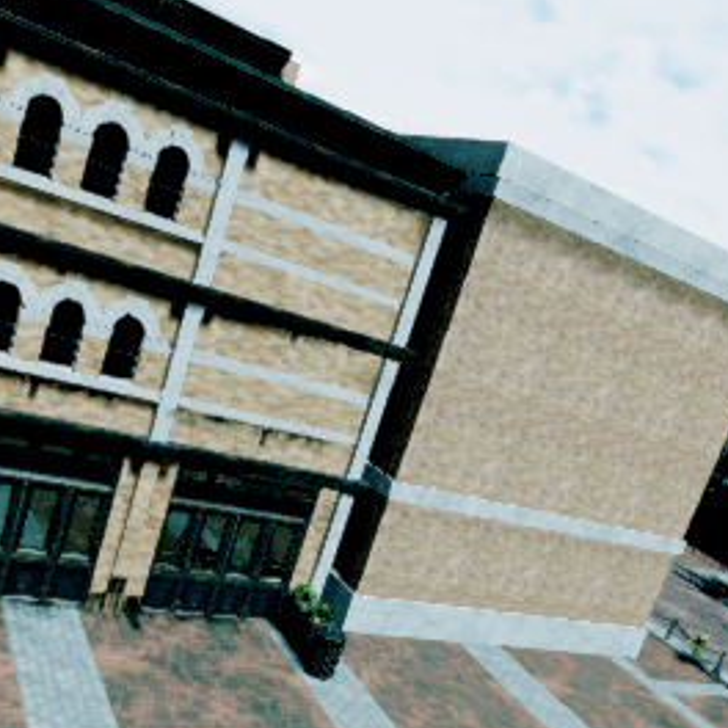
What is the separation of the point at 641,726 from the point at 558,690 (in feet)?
6.48

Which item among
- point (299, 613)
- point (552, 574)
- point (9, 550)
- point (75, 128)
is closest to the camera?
point (75, 128)

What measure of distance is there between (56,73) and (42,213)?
2012 mm

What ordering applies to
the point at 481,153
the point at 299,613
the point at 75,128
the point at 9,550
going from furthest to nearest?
the point at 481,153, the point at 299,613, the point at 9,550, the point at 75,128

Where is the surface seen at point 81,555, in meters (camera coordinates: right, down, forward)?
(-5.13, 3.57, 16.06)

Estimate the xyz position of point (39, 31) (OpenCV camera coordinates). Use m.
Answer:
(-4.53, -4.55, 13.75)

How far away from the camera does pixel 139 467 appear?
15915 millimetres

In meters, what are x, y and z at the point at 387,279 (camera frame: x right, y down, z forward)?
(0.49, -1.47, 17.14)

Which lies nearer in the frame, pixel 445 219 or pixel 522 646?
pixel 445 219

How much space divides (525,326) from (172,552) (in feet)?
28.1

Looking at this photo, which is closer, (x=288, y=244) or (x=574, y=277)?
(x=288, y=244)

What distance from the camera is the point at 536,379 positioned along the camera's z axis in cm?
1926

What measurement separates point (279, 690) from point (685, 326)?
1258 centimetres

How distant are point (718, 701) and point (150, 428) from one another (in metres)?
16.1

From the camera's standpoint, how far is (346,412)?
686 inches

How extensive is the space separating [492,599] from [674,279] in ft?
27.8

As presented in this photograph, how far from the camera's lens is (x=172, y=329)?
51.3ft

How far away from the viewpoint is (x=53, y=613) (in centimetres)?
1542

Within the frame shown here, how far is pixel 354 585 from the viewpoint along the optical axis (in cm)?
1873

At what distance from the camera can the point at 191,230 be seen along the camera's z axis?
1534cm

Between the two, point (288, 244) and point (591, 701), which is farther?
point (591, 701)

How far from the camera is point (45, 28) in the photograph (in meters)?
13.8

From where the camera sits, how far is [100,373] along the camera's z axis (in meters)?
15.5
